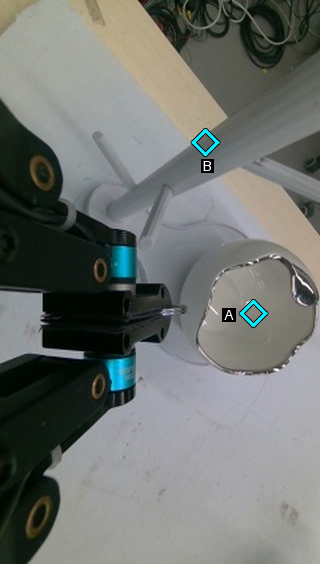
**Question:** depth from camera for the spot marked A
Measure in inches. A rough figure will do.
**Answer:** 13

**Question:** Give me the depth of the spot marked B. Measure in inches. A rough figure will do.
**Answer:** 5

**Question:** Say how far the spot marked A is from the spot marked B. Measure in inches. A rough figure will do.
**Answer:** 9

